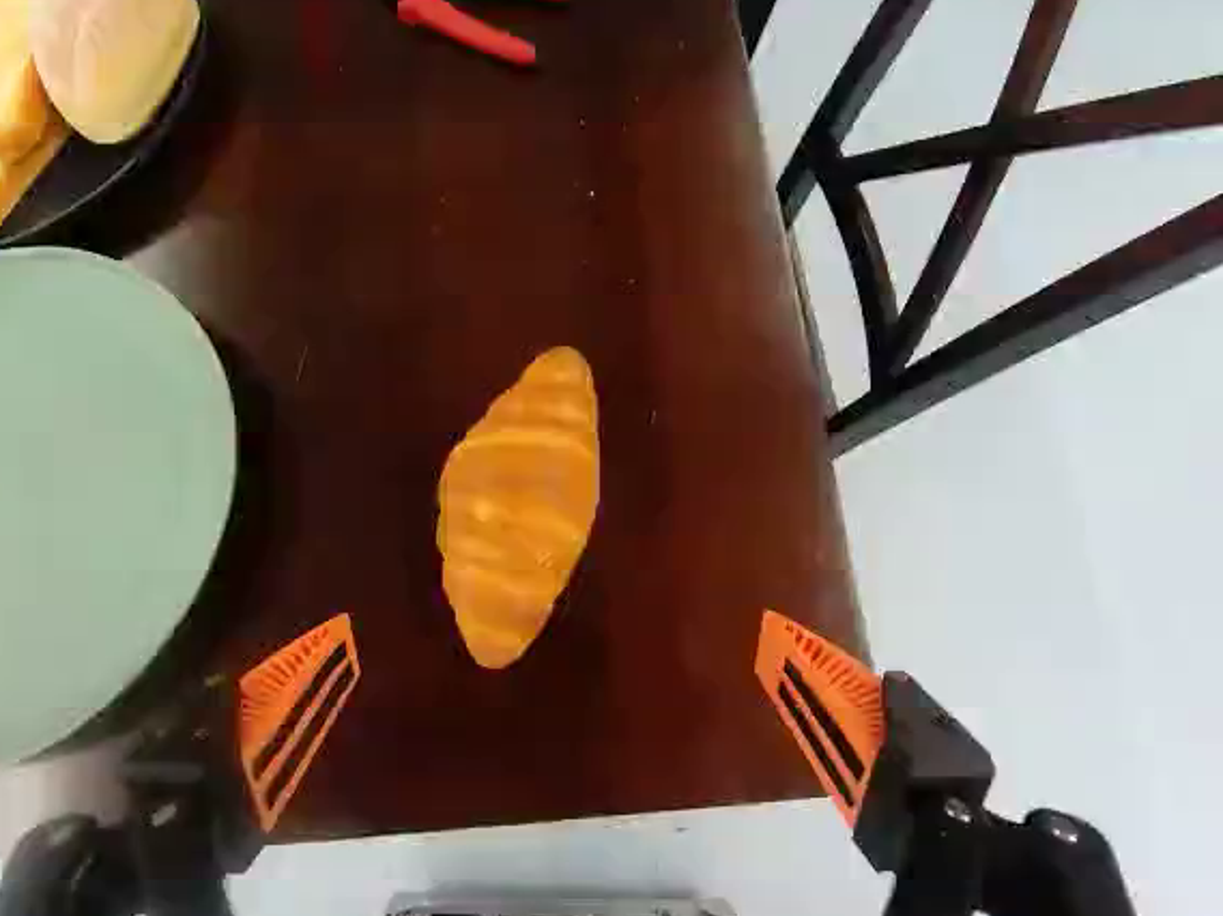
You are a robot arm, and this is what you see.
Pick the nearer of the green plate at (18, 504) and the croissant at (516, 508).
croissant

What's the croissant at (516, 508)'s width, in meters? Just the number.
0.064

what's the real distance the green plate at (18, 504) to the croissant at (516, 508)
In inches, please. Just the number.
9.3

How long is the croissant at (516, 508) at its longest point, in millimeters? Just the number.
120

